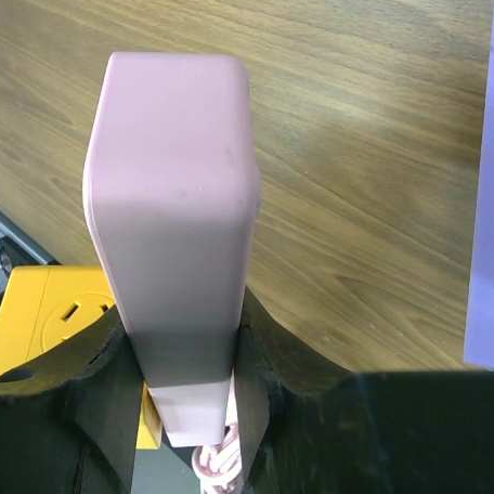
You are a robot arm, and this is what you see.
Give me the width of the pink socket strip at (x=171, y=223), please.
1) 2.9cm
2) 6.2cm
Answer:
1)
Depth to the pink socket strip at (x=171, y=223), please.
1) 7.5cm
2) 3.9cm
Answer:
1)
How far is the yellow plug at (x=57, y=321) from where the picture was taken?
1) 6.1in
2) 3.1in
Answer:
1)
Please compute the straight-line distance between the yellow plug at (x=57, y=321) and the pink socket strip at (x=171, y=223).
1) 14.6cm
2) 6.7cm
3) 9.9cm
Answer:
3)
